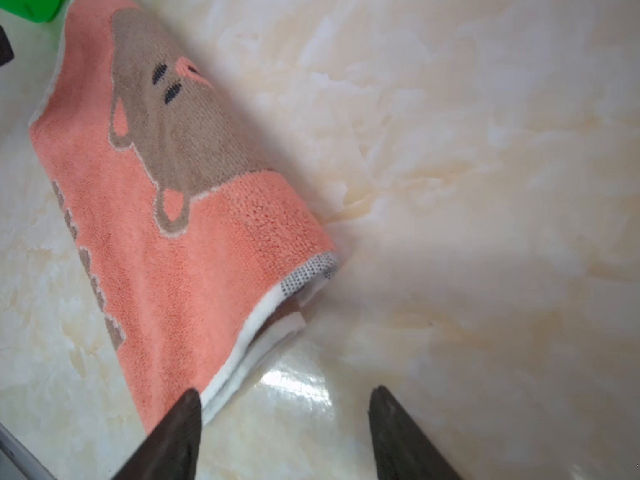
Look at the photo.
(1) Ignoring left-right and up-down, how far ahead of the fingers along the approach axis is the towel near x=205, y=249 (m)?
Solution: Approx. 0.057 meters
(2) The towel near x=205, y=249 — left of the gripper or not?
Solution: Yes
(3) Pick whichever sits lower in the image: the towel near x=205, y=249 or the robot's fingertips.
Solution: The robot's fingertips
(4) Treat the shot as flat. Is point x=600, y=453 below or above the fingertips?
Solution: Below
